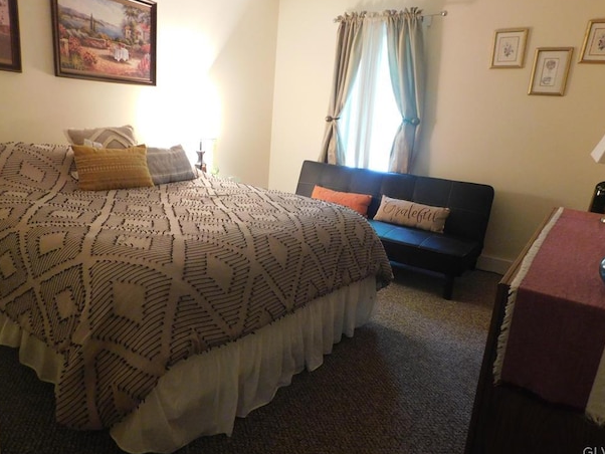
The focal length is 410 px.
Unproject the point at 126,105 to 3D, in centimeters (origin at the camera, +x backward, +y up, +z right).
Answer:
(-324, 96, -140)

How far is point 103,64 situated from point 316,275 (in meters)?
2.34

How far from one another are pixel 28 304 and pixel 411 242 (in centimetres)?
240

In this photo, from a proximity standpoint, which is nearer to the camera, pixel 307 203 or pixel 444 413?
pixel 444 413

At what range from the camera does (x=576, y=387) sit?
1.12 meters

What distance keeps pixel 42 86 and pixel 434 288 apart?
3142 mm

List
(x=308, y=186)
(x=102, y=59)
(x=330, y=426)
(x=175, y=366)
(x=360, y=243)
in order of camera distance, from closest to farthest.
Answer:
(x=175, y=366) → (x=330, y=426) → (x=360, y=243) → (x=102, y=59) → (x=308, y=186)

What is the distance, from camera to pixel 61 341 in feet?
4.68

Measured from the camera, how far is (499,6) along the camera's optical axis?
3.32 m

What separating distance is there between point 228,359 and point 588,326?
1198 mm

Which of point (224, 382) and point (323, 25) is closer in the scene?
point (224, 382)

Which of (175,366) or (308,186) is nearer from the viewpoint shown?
(175,366)

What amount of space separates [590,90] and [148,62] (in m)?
3.46

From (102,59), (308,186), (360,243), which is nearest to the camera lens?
(360,243)

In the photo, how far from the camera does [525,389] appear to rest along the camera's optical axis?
1217mm

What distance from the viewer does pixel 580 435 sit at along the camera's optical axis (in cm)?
118

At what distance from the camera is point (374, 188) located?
3.81 m

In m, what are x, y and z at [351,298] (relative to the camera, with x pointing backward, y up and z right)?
(-2.32, -0.40, 0.27)

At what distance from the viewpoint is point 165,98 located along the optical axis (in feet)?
11.6

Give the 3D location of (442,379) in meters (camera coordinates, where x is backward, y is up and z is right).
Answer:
(-2.09, -0.77, 0.71)

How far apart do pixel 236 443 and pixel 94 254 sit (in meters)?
0.89

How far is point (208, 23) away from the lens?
3749 mm

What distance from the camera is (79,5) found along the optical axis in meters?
2.78
